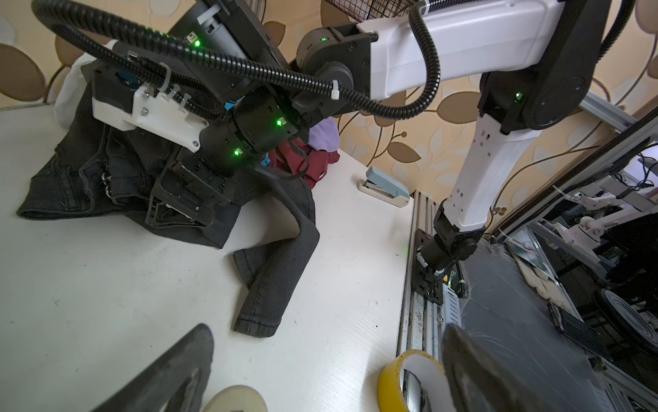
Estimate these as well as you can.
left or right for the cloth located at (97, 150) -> Confirmed: left.
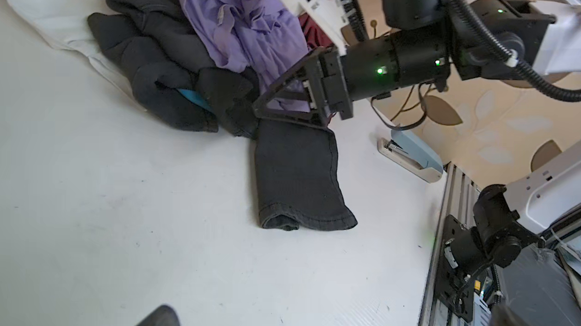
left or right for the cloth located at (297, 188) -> Confirmed: left.
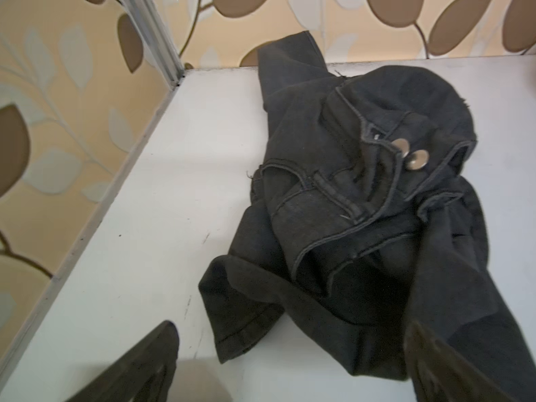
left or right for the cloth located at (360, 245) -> Confirmed: right.
